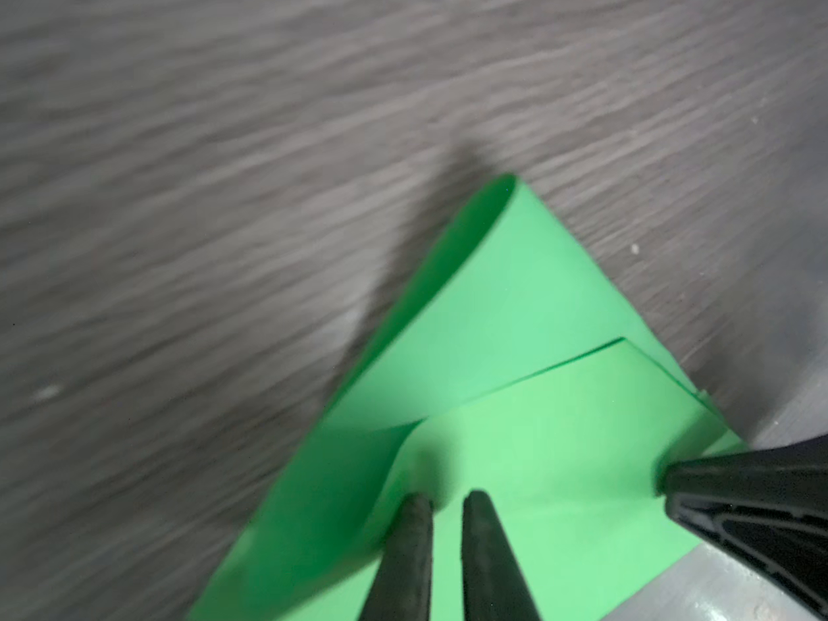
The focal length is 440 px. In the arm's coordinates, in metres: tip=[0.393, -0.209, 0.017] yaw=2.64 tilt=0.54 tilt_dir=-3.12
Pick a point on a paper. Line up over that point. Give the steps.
Paper: at (513, 388)
Where the gripper would land: (430, 510)
Offset right in the image ≈ 0.020 m
Offset up in the image ≈ 0.024 m
Image right, in the arm's axes = (cos(yaw), sin(yaw)) = (cos(2.64), sin(2.64)) = (-0.877, 0.481)
Image up, in the arm's axes = (-sin(yaw), cos(yaw)) = (-0.481, -0.877)
Move = offset right × image right + offset up × image up = 0.020 × (-0.877, 0.481) + 0.024 × (-0.481, -0.877) = (-0.029, -0.011) m
Target = tip + move = (0.393, -0.209) + (-0.029, -0.011) = (0.364, -0.220) m
Length of the move = √((-0.029)² + (-0.011)²) = 0.031 m
Lined up to begin with (within 0.02 m)? 0.031 ≥ 0.02, so no
